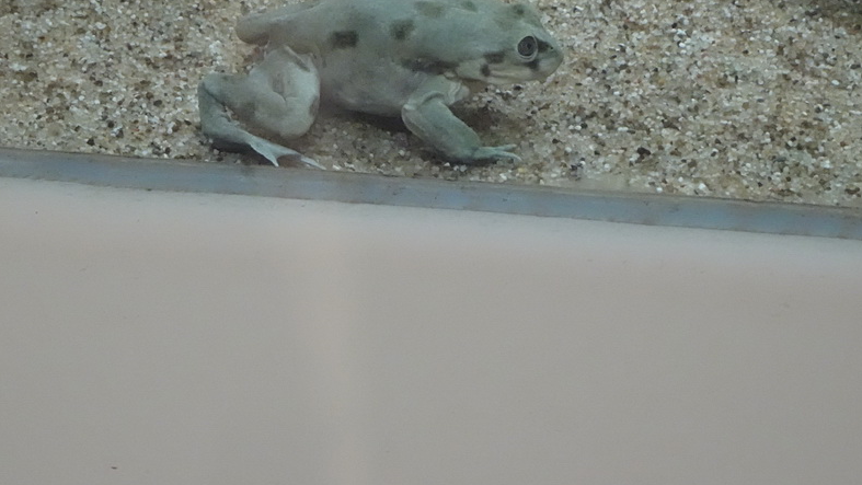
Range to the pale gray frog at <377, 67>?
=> 12.5 inches
